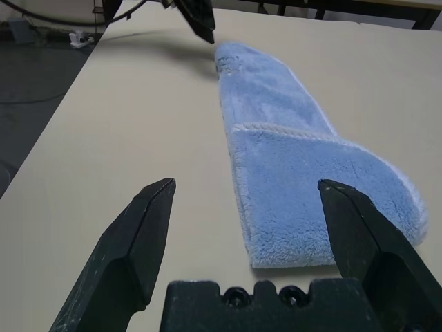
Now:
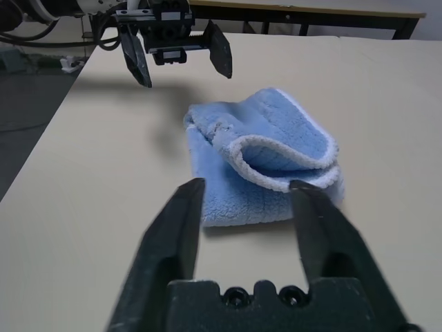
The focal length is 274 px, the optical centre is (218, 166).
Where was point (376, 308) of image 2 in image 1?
on the gripper
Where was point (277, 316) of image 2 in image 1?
on the gripper
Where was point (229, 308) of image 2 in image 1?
on the gripper
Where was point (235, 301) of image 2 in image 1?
on the gripper
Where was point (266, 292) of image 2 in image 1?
on the gripper
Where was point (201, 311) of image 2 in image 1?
on the gripper
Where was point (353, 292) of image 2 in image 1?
on the gripper
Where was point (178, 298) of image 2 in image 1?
on the gripper
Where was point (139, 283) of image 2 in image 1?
on the gripper
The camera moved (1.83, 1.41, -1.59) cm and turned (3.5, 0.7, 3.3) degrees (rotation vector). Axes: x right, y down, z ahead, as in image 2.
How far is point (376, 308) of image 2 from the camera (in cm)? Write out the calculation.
In image 1: it moves with the camera, so can't triangulate
Depth by eye ≈ 6.5 cm
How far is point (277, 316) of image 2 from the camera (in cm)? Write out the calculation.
In image 1: it moves with the camera, so can't triangulate
Depth by eye ≈ 5.8 cm
